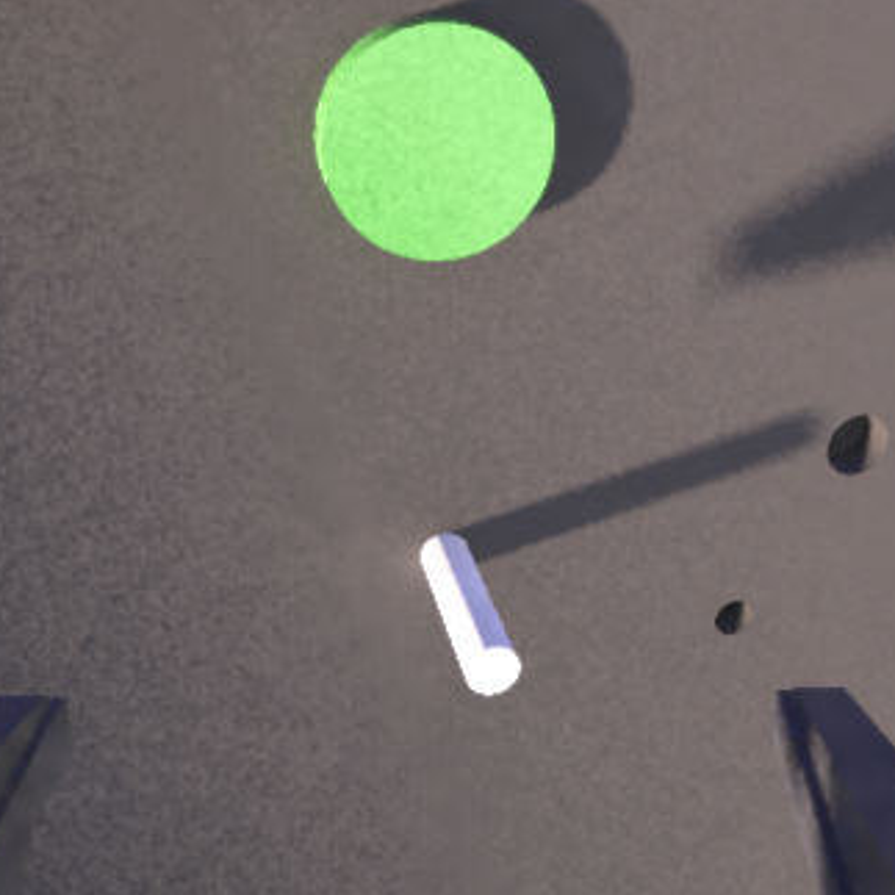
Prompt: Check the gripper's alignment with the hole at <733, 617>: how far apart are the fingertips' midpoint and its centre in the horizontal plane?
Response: 0.071m

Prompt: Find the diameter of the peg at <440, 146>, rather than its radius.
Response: 0.028m

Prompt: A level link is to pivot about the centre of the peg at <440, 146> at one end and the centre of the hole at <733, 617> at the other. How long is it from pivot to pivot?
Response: 0.091m

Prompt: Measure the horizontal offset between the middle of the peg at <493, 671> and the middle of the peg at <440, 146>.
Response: 0.060m

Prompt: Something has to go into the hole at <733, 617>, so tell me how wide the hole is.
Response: 0.006m

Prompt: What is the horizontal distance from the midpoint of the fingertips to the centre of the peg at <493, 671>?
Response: 0.023m

